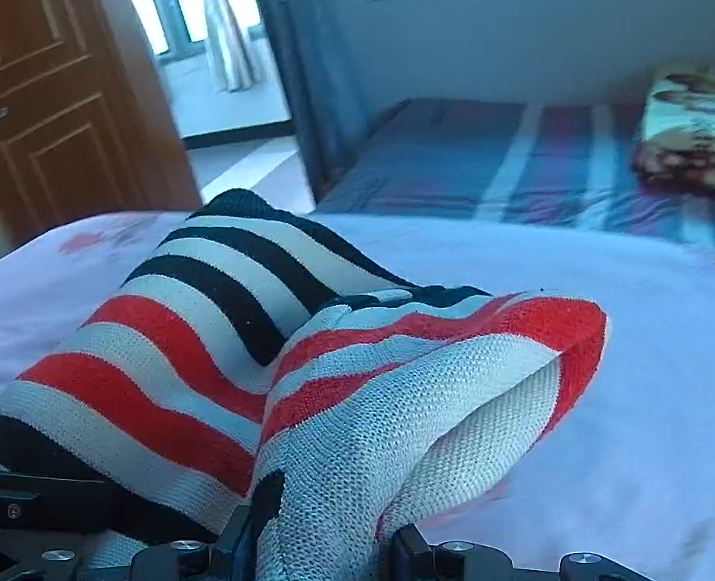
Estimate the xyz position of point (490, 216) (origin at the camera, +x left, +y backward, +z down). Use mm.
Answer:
(-246, -1056, -141)

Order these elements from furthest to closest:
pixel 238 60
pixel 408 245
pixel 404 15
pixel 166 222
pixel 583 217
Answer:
pixel 238 60
pixel 404 15
pixel 583 217
pixel 166 222
pixel 408 245

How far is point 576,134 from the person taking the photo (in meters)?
1.370

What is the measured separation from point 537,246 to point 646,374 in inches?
5.62

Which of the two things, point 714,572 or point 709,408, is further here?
point 709,408

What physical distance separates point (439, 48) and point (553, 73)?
0.357m

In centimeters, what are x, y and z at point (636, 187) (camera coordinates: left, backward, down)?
(-56.3, -107.4, -22.4)

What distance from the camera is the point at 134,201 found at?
225.3 centimetres

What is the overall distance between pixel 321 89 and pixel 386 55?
0.781ft

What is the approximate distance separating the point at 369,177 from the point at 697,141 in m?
0.728

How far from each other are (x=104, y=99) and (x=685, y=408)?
2339mm

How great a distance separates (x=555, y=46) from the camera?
155.8 cm

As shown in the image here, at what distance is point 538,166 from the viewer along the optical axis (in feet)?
4.060

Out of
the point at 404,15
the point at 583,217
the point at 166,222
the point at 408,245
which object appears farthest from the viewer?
the point at 404,15

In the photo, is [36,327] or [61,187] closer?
[36,327]

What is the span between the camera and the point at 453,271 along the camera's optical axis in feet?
1.270

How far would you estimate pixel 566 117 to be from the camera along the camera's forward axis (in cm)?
149.9

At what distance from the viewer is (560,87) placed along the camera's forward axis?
1.606m

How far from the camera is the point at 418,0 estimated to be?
5.423ft

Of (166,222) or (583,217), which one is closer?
(166,222)

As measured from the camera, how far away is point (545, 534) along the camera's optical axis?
21.2 centimetres

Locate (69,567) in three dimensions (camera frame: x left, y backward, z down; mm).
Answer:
(44, -72, 41)

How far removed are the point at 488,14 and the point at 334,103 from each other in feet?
1.840
